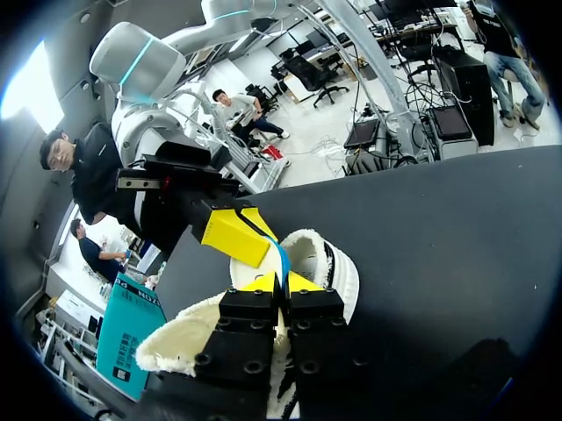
Operator: Camera distance of the fleece collar at column 338, row 267, in millimeters? No need to be exact. Leave out the unit.
Robot: 126
Operator: Camera distance of the point at column 320, row 153, in millimeters? No need to be exact. Leave out the unit.
Robot: 1837
Operator: Camera distance of the point at column 281, row 141, in millimeters? No need to be exact. Leave out the unit.
Robot: 2758
Operator: Camera distance of the insole at column 279, row 256, in millimeters? No need to be exact. Leave out the unit.
Robot: 118
Operator: Camera distance of the point at column 423, row 156, in millimeters? No need to be exact. Leave out the unit.
Robot: 798
